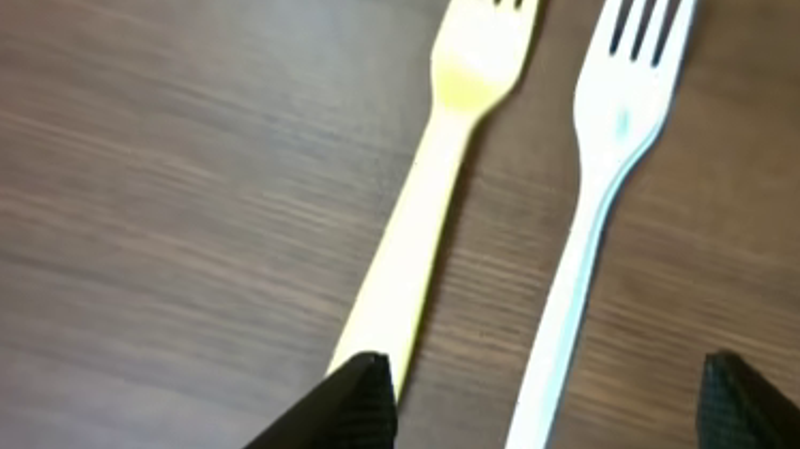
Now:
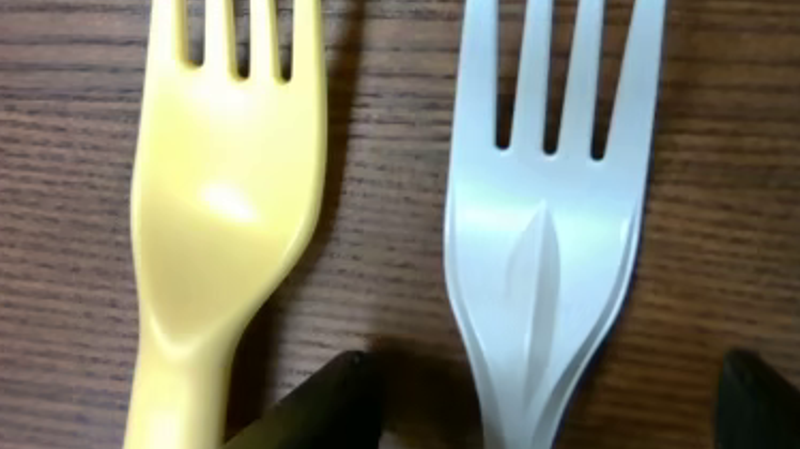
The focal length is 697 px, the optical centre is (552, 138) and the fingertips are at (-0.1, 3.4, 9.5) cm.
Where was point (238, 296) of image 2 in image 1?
[480, 103]
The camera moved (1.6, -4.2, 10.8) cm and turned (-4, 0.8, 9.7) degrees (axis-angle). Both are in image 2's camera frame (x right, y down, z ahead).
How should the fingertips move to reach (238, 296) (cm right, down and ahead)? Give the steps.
Same point in image 1: (480, 103)
Lens distortion: small
Without the rotation = (480, 103) rotated by (4, -0.8, -9.7) degrees = (461, 68)
Disparity in y = 68 - 296 = -228 px
Pixels from centre = 68 - 138 = -70 px
Depth = (focal length · move down - pixels from centre · move ahead) / disparity = (697 · (-4.2) - (-70) · 10.8) / (-228) = (-2927.4 - (-756)) / (-228) = -2171.4 / (-228) = 9.5 cm
Right of the camera = (x - centre x) · depth / focal length = (238 - 552) · 9.5 / 697 = -4.3 cm
Down from the camera = (y - centre y) · depth / focal length = (296 - 138) · 9.5 / 697 = 2.2 cm
Offset = (right, down, depth) - fingertips = (-4.3, 2.2, 9.5) - (-0.1, 3.4, 9.5) = (-4.2, -1.2, 0.0) cm
Between the fingers? maybe
